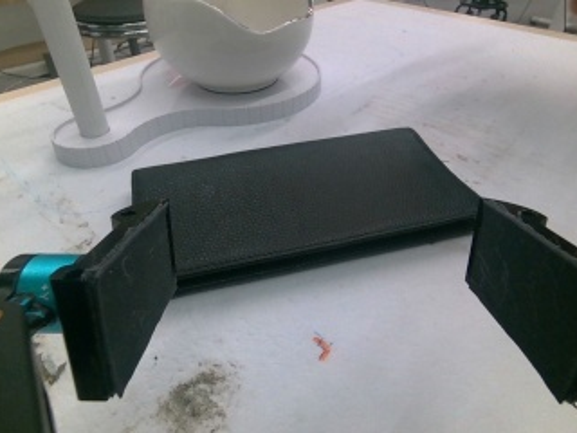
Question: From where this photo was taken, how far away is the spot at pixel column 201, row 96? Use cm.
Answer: The depth is 33 centimetres.

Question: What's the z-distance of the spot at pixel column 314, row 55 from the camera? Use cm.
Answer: It's 45 centimetres away.

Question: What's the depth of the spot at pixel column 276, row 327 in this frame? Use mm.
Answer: Its depth is about 175 millimetres.

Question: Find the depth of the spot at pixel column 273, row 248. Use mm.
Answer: The spot at pixel column 273, row 248 sits about 189 millimetres away.

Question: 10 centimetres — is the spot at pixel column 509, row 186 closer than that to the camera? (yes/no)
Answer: No.

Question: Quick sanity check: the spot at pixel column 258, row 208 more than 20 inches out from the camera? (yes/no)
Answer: No.

